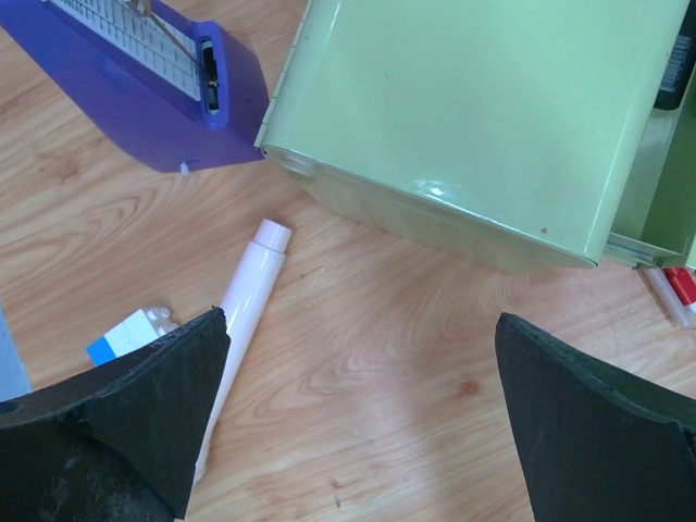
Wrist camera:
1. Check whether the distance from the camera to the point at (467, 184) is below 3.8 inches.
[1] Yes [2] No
2
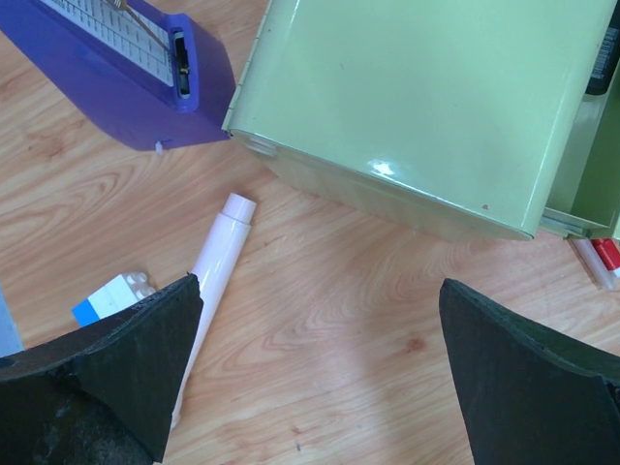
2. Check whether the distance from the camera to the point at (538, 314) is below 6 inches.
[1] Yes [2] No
2
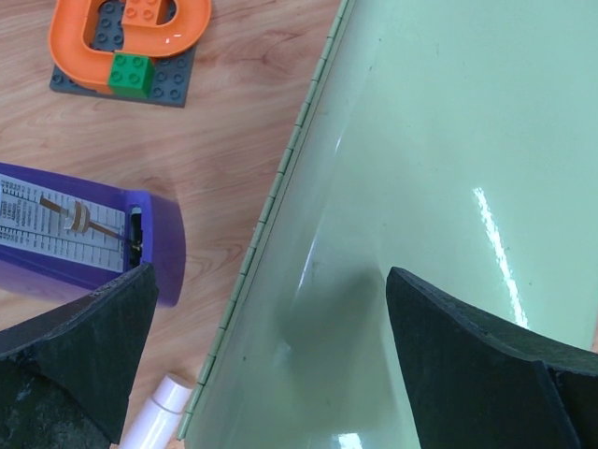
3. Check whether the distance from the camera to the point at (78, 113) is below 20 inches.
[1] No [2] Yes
2
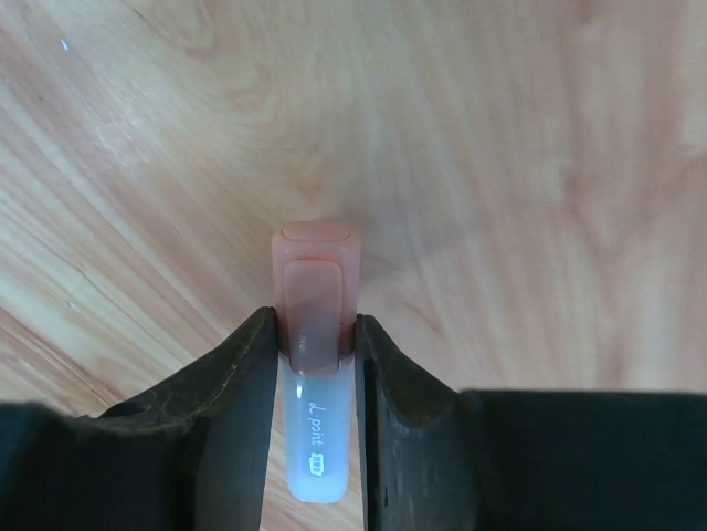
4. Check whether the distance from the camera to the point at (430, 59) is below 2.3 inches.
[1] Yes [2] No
2
